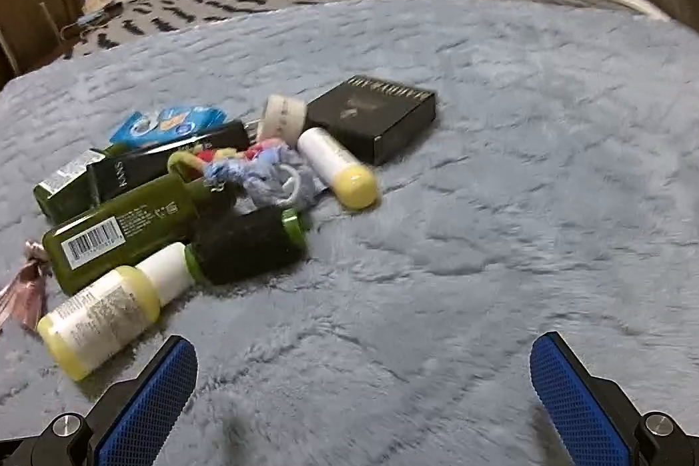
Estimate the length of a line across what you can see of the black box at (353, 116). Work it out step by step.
True size ≈ 8.1 cm
Edges: (306, 105), (425, 133)
Apparent size = √((425 - 306)² + (133 - 105)²) = 122 px
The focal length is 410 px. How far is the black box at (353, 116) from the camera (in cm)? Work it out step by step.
Distance from the camera = focal length × true size / apparent size = 410 × 8.1 / 122 = 27.2 cm
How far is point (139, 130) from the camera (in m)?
0.296
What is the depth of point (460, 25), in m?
0.453
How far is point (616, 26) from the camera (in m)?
0.506
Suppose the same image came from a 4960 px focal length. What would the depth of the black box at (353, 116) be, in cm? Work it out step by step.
Distance from the camera = focal length × true size / apparent size = 4960 × 8.1 / 122 = 329.3 cm
